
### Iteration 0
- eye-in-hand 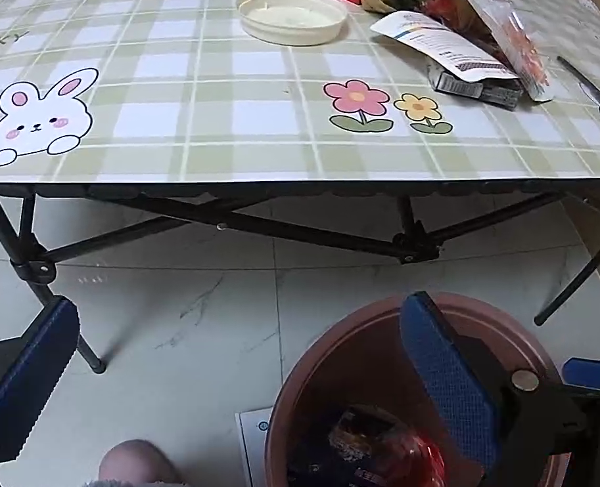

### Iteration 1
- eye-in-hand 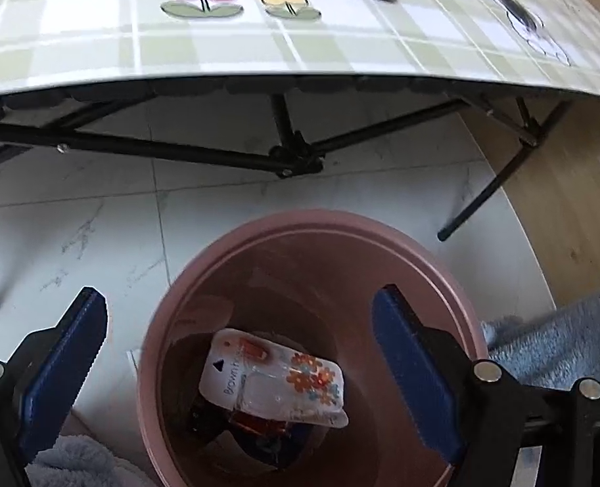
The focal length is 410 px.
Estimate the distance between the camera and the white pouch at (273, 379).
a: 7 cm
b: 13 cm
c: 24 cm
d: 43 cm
d: 43 cm
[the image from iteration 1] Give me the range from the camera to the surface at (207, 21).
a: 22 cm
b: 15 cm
b: 15 cm
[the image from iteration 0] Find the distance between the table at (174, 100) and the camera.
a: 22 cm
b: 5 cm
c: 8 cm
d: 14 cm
a: 22 cm
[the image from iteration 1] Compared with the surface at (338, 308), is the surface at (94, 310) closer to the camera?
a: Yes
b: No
a: Yes
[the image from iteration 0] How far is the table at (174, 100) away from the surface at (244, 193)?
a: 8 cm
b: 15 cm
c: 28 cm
a: 8 cm
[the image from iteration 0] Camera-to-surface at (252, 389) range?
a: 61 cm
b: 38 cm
a: 61 cm
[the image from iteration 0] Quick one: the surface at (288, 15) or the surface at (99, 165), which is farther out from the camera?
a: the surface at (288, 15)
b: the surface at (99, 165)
a: the surface at (288, 15)
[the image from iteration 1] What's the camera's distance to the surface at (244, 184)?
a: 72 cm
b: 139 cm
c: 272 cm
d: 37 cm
a: 72 cm
